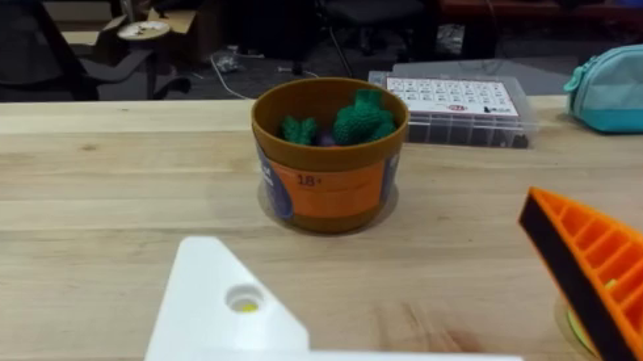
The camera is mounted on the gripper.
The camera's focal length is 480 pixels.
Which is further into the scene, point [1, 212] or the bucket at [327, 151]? point [1, 212]
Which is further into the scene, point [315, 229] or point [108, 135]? point [108, 135]
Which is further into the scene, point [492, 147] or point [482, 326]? point [492, 147]
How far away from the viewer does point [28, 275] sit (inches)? 15.5
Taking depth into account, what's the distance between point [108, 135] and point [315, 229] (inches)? 12.5
